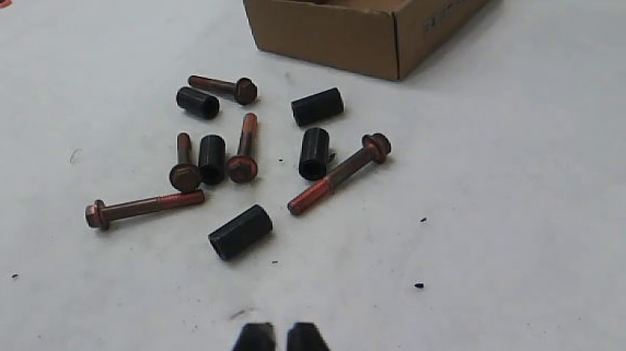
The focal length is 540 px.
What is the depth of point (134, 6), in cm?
61.9
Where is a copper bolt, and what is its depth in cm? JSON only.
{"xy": [243, 167], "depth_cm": 34.3}
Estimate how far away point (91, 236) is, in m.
0.348
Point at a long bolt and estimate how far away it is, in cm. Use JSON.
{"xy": [377, 150], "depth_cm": 33.2}
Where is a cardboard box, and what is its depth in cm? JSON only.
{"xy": [367, 27], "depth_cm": 38.2}
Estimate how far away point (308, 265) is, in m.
0.293
